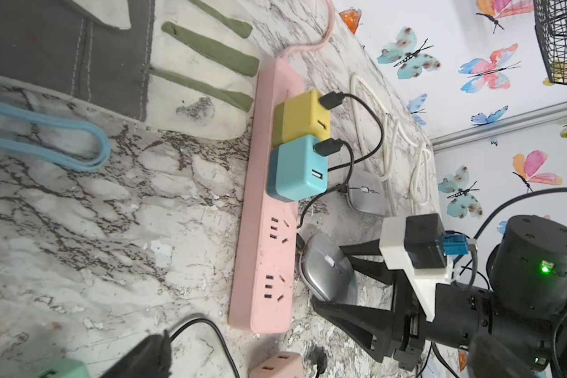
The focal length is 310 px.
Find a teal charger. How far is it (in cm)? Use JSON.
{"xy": [298, 166], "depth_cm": 23.0}
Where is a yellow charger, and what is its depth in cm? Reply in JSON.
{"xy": [301, 118], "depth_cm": 25.0}
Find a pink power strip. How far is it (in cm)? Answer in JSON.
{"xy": [262, 293], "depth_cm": 22.2}
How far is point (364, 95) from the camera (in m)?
0.528
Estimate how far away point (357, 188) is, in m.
0.413
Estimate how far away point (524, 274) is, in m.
0.228
